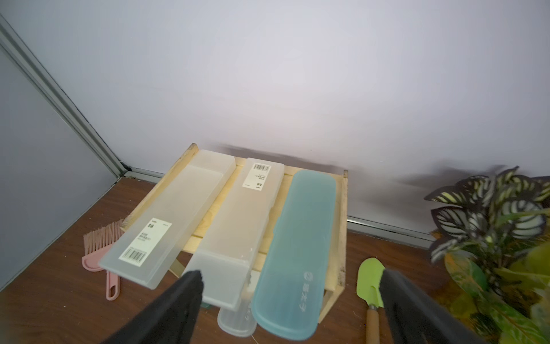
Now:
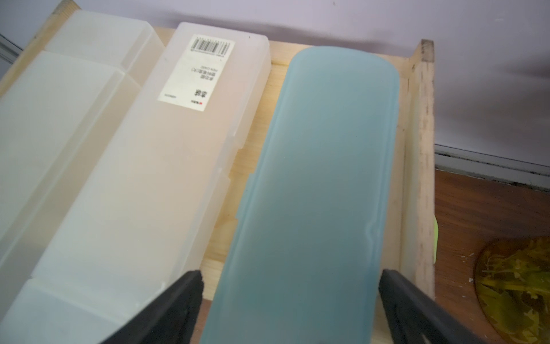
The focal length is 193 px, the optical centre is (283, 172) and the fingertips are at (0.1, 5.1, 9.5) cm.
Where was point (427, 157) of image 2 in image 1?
[344, 214]
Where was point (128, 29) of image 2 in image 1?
[225, 158]
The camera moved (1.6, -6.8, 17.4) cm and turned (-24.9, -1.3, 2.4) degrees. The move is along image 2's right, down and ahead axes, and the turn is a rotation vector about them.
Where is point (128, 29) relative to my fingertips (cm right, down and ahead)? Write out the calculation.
In image 1: (225, 158)
Lens distortion: small
Without the rotation = (225, 158) rotated by (24.9, 1.3, -2.4) degrees = (220, 68)
Disparity in x = 220 - 128 = 92 px
Pixels from centre = 220 - 283 = -63 px
Depth = (focal length * move right - pixels from centre * move ahead) / disparity = (193 * 1.6 - (-63) * 17.4) / 92 = (308.8 - (-1096.2)) / 92 = 1405 / 92 = 15.3 cm
Right of the camera: about -12.4 cm
Down from the camera: about -10.6 cm
From the fingertips = (right, down, depth) - fingertips = (-12.4, -10.6, 15.3) - (0.1, 5.1, 9.5) = (-12.5, -15.7, 5.8) cm
Is that point where the fingertips would close? no
